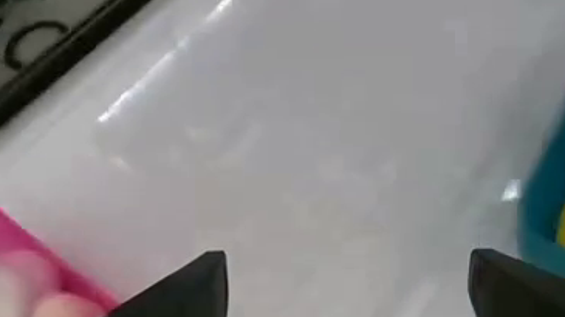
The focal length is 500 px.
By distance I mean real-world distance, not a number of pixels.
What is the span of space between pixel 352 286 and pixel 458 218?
7.2cm

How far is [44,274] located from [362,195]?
186 millimetres

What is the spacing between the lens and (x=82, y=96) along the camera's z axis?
1.372ft

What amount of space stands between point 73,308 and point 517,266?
208 millimetres

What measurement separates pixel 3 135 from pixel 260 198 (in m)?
0.236

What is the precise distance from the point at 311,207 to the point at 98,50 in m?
0.263

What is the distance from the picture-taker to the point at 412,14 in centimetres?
38.6

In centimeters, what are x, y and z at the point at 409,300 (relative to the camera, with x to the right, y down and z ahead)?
(6.7, 7.5, 25.7)

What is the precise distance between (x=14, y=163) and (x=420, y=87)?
307mm

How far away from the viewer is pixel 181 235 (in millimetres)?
315

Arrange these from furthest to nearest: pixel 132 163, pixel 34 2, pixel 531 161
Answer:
pixel 34 2 → pixel 132 163 → pixel 531 161

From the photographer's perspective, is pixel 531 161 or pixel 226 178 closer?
pixel 531 161

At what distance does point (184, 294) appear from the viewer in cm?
8.4

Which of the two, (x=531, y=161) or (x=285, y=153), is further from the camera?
(x=285, y=153)

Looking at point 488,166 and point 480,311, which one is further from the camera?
point 488,166

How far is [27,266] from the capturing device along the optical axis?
0.270 m

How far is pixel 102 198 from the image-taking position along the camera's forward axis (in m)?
0.348

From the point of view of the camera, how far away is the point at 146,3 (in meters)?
0.478

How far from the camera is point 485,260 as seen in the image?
9.6 cm

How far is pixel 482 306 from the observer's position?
0.097 m

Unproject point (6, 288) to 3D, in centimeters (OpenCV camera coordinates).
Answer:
(-14.5, 6.9, 26.3)

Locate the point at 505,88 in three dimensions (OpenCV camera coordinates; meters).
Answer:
(0.145, -0.045, 0.324)

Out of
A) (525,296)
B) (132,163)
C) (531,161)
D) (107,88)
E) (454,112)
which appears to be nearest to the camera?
(525,296)
